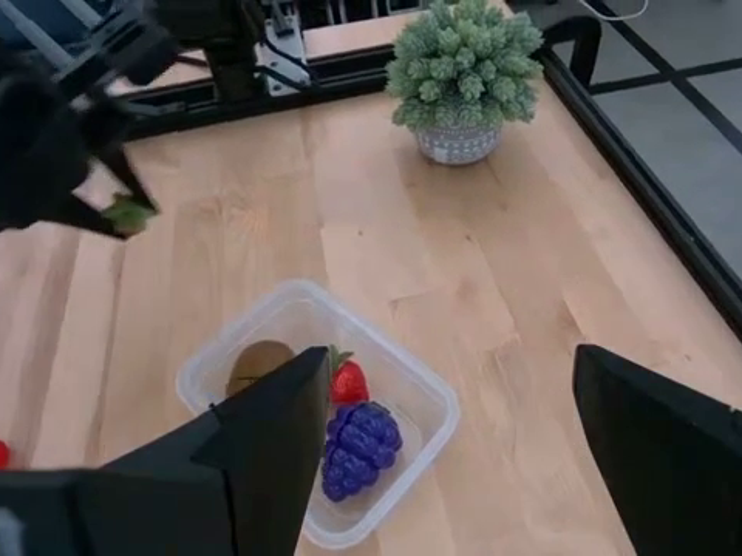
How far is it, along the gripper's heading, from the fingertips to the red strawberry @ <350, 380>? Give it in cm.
21.1 cm from the fingertips.
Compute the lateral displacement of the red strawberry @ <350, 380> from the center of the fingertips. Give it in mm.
Looks like 48 mm to the left.
